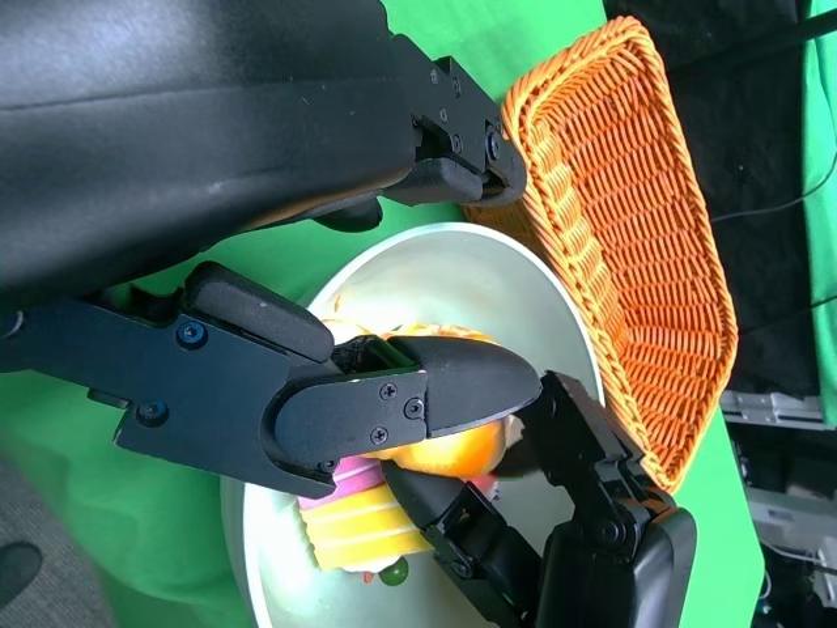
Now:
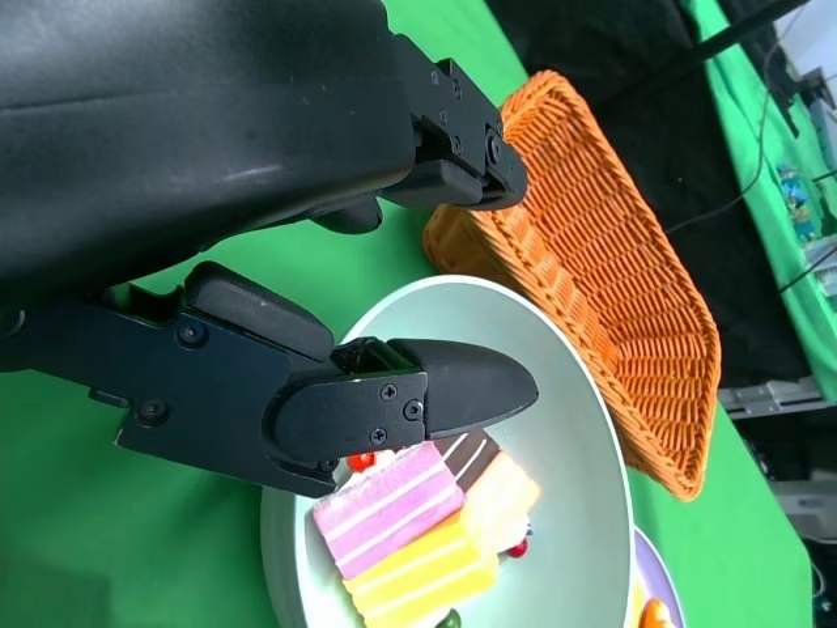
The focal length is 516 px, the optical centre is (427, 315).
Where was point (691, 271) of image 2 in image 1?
[726, 268]
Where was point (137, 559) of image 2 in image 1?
[102, 447]
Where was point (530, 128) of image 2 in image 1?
[595, 80]
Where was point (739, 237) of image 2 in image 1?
[786, 241]
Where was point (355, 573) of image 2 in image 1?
[313, 506]
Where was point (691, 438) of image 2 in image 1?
[681, 437]
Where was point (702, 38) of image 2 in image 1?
[811, 14]
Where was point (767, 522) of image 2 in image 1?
[733, 527]
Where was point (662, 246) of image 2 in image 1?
[704, 236]
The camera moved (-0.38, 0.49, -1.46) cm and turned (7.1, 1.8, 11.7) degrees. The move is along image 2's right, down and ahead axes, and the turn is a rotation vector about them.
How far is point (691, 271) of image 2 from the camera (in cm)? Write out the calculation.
Same point in image 1: (726, 268)
Lens distortion: small
Without the rotation = (726, 268) rotated by (-7.1, -1.8, -11.7) degrees = (693, 276)
Shift in y = 276 - 271 = 5 px, too small to triangulate
Depth ~ 88.5 cm
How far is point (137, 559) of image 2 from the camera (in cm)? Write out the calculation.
Same point in image 1: (102, 447)
Lens distortion: small
Without the rotation = (102, 447) rotated by (-7.1, -1.8, -11.7) degrees = (105, 592)
Shift in y = 592 - 559 = 33 px
Pixels from centre = 592 - 315 = 277 px
Depth = (focal length * move down - pixels from centre * move ahead) / shift = (516 * 0.49 - 277 * (-1.46)) / 33 = (252.84 - (-404.42)) / 33 = 657.26 / 33 = 19.9 cm
